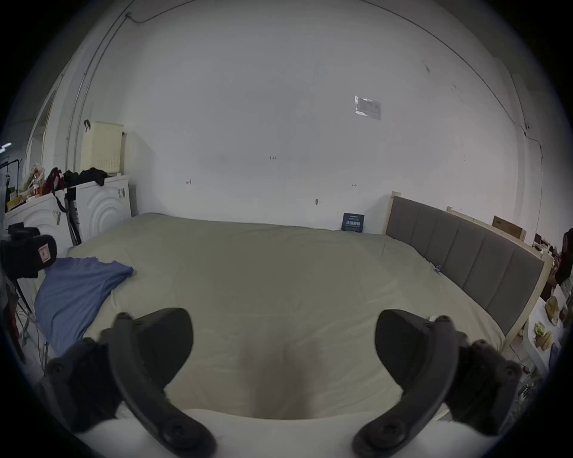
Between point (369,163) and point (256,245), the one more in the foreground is point (256,245).
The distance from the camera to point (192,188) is 113.0 centimetres.
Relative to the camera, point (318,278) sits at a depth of 58.4 centimetres.
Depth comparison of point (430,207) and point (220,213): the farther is point (220,213).
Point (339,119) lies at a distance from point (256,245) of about 101.6 centimetres.
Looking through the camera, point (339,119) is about 99.8 centimetres away.
